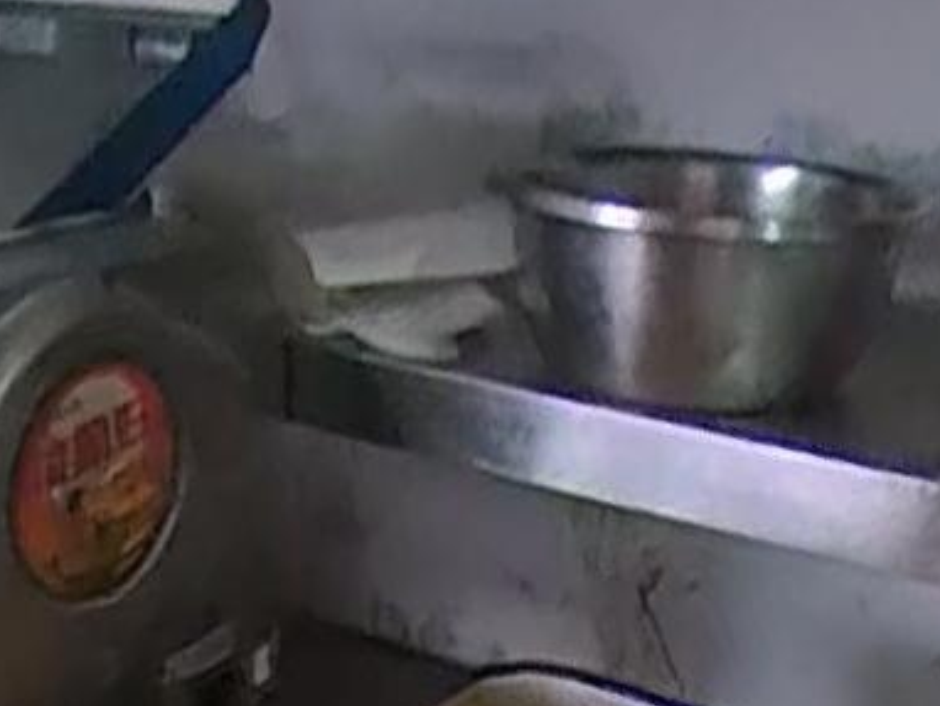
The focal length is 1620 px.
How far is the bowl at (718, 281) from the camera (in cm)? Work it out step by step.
Endpoints: (508, 190), (912, 234)
Physical size ≈ 19.2 cm
Size in pixels = √((912 − 508)² + (234 − 190)²) = 406 px
Depth = focal length × physical size ÷ size in pixels = 1620 × 19.2 ÷ 406 = 76.6 cm
